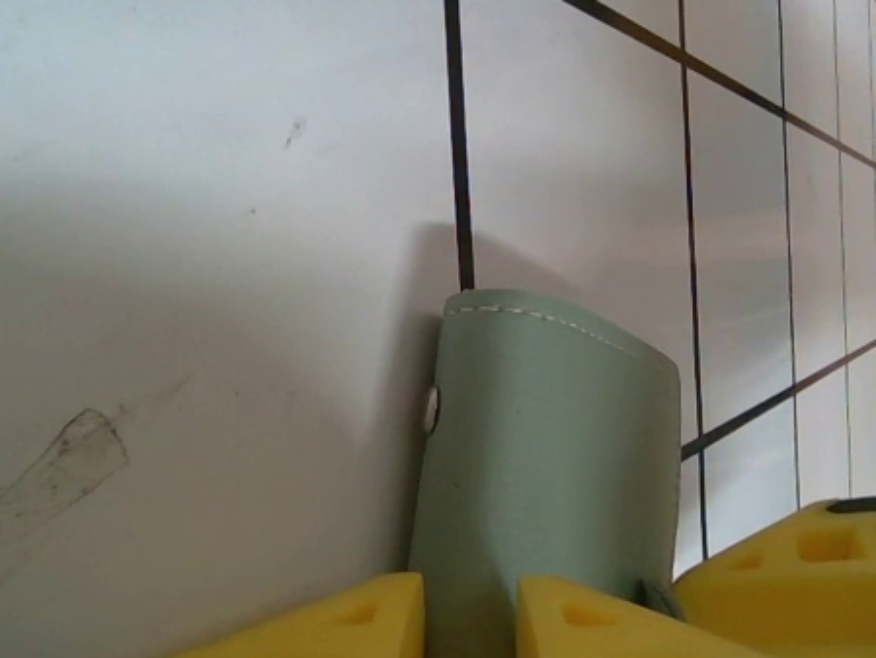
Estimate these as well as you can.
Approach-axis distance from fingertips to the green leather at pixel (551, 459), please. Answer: Approx. 17mm.
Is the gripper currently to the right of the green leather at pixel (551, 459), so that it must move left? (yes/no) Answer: no
